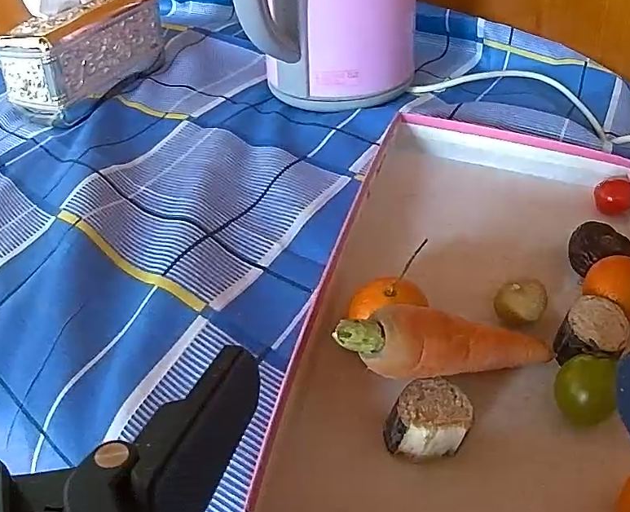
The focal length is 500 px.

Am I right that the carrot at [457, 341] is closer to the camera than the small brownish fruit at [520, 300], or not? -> yep
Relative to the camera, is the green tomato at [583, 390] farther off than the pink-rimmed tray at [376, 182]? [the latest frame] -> nope
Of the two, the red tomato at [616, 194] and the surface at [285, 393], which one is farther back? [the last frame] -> the red tomato at [616, 194]
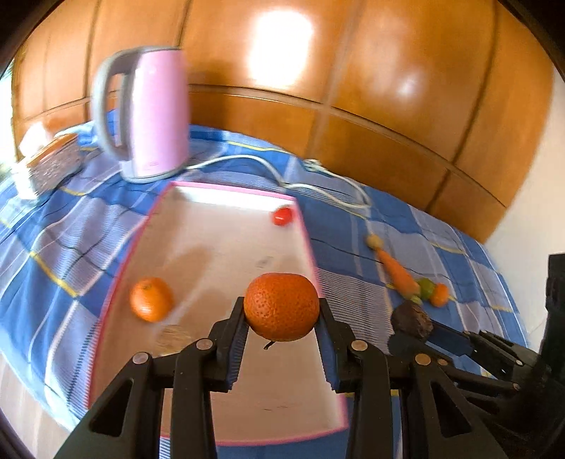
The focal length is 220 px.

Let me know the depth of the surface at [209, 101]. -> about 0.412 meters
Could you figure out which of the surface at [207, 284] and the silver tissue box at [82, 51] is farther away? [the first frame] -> the silver tissue box at [82, 51]
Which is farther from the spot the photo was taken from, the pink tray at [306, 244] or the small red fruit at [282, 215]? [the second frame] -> the small red fruit
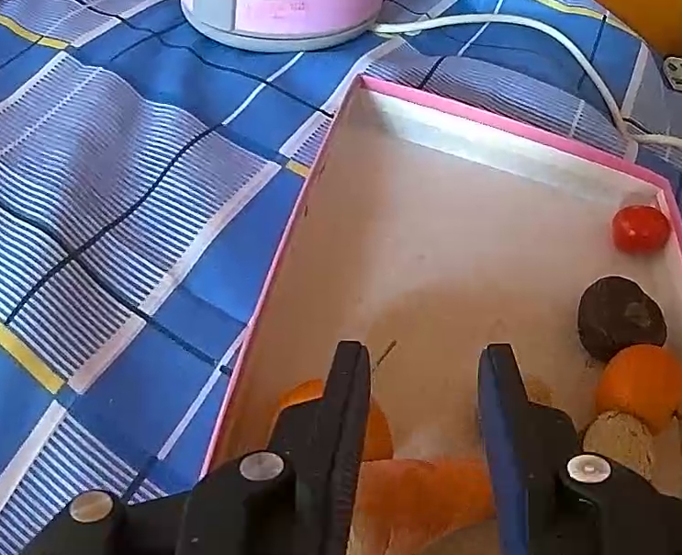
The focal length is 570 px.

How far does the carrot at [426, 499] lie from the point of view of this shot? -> about 0.140 meters
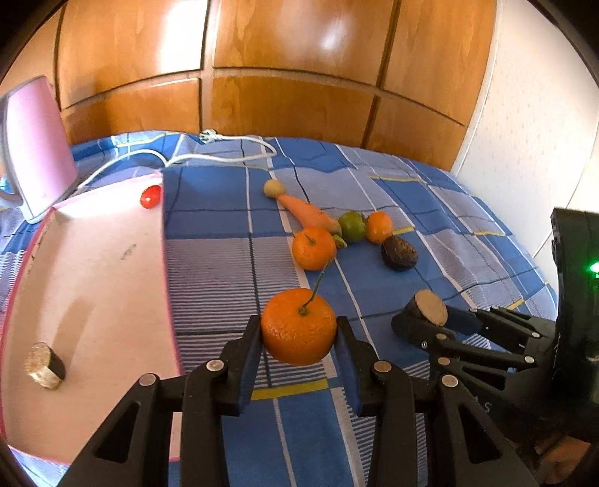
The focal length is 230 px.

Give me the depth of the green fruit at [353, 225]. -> about 0.229 meters
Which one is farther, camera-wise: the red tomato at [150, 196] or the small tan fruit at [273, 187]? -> the small tan fruit
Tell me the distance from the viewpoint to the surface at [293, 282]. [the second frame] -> about 0.106 meters
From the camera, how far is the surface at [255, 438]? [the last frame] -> about 0.103 meters
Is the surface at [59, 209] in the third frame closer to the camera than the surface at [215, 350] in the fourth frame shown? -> nope
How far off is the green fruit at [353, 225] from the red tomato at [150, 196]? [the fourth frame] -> about 0.228 meters
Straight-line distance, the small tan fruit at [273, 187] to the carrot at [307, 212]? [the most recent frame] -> about 0.067 meters
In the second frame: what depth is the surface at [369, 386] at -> about 0.055 meters
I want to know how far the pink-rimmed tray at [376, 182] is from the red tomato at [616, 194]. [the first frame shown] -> about 0.166 meters
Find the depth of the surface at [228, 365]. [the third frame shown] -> about 0.204 meters
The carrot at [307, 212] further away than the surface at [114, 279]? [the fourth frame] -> yep
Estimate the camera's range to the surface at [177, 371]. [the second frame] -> about 0.060 meters
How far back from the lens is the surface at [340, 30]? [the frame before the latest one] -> about 0.328 meters
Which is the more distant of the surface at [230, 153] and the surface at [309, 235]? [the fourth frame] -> the surface at [230, 153]
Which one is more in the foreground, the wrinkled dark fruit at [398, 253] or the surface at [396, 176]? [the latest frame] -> the wrinkled dark fruit at [398, 253]
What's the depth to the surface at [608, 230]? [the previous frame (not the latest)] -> about 0.277 meters
